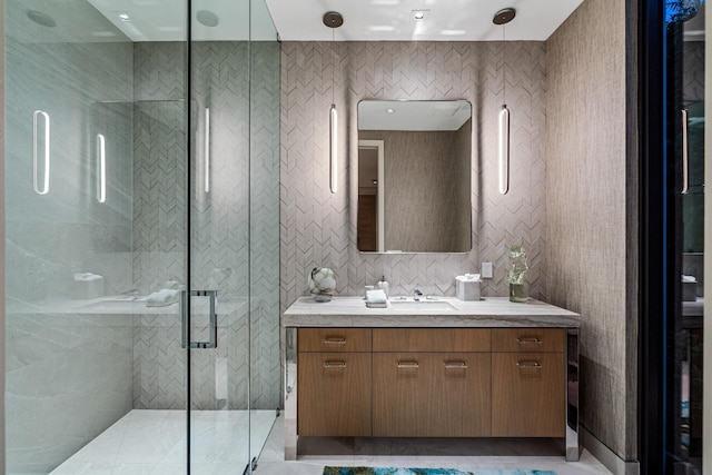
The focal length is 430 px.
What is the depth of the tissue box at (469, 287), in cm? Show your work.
Edges: (468, 273), (468, 301)
Physical size ≈ 18.1 cm
Size in the image = 301 - 273 = 28 px
Distance from the camera = focal length * physical size / size in the image = 430 * 18.1 / 28 = 278.0 cm
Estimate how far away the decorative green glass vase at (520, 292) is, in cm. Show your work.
Edges: (508, 292), (528, 292)
Physical size ≈ 12.4 cm
Size in the image = 528 - 508 = 20 px
Distance from the camera = focal length * physical size / size in the image = 430 * 12.4 / 20 = 266.6 cm
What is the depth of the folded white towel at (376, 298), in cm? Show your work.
Edges: (365, 298), (387, 298)
Physical size ≈ 13.6 cm
Size in the image = 387 - 365 = 22 px
Distance from the camera = focal length * physical size / size in the image = 430 * 13.6 / 22 = 265.8 cm
